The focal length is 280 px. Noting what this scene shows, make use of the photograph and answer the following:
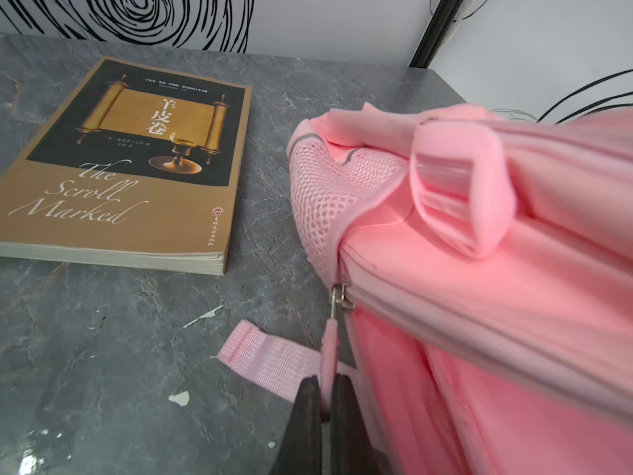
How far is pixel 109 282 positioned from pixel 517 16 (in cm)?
70.1

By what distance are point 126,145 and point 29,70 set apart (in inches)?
5.50

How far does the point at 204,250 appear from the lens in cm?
18.5

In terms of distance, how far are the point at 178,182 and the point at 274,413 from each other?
16.6 centimetres

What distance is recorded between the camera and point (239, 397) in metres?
0.164

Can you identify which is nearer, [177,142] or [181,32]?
[177,142]

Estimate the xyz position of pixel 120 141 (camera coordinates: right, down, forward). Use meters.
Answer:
(-0.157, -0.072, 0.222)

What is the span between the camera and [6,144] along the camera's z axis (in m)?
0.211

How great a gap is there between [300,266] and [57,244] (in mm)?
153

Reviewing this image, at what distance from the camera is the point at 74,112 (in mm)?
228

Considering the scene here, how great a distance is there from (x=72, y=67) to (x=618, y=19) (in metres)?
0.699

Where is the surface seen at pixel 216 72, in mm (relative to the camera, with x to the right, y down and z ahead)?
(-123, -191, 339)

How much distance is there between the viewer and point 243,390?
0.167m

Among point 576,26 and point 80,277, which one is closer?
point 80,277

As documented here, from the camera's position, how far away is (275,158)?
0.286 meters

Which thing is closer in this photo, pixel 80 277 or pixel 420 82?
pixel 80 277

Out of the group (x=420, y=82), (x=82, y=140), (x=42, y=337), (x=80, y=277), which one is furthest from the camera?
(x=420, y=82)

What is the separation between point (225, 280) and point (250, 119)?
18.7cm

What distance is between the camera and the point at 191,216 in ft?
0.654

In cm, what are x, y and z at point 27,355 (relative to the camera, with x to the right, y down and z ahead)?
(-15.2, 5.8, 14.9)

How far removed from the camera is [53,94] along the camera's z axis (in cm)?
25.0

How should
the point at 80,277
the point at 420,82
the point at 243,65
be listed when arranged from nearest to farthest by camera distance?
the point at 80,277 < the point at 243,65 < the point at 420,82

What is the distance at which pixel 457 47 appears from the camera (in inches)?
22.36
